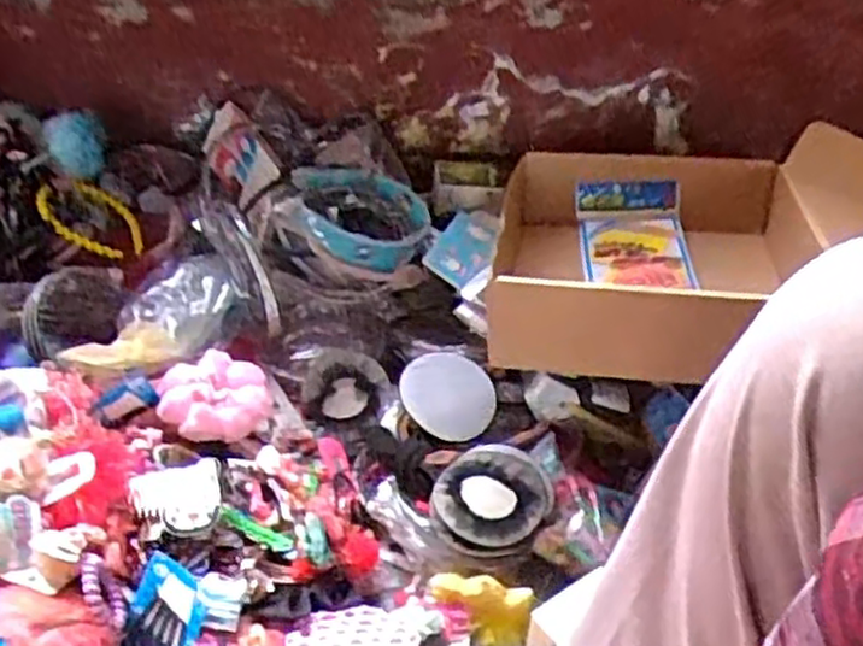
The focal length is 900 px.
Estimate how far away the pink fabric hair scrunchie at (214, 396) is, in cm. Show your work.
Endpoints: (155, 408), (273, 408)
True size ≈ 11.0 cm
Size in the image = 273 − 155 = 118 px
Distance = focal length × true size / size in the image = 900 × 11.0 / 118 = 83.9 cm
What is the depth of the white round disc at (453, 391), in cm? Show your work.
Endpoints: (399, 397), (497, 397)
True size ≈ 9.3 cm
Size in the image = 497 − 399 = 98 px
Distance = focal length × true size / size in the image = 900 × 9.3 / 98 = 85.4 cm
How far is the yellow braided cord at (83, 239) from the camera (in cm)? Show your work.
Endpoints: (35, 196), (144, 248)
True size ≈ 14.6 cm
Size in the image = √((144 − 35)² + (248 − 196)²) = 121 px
Distance = focal length × true size / size in the image = 900 × 14.6 / 121 = 108.6 cm
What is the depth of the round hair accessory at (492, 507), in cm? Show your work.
Endpoints: (430, 502), (554, 501)
True size ≈ 10.8 cm
Size in the image = √((554 − 430)² + (502 − 501)²) = 124 px
Distance = focal length × true size / size in the image = 900 × 10.8 / 124 = 78.4 cm
